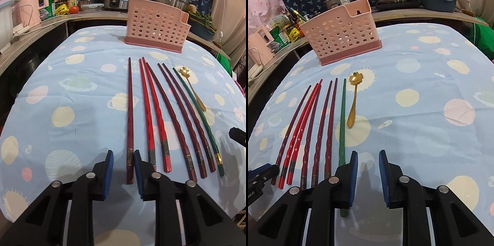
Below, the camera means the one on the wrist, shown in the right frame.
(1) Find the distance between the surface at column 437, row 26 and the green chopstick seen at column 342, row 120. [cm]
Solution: The distance is about 48.6 cm.
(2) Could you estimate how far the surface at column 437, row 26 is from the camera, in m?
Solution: The depth is 0.343 m.
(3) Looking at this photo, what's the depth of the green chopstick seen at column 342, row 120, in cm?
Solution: It's about 19.6 cm away.
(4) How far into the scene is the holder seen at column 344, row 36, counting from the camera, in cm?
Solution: Close to 27.2 cm.
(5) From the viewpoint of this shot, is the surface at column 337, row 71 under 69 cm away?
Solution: yes
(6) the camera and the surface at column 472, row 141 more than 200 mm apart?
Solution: no
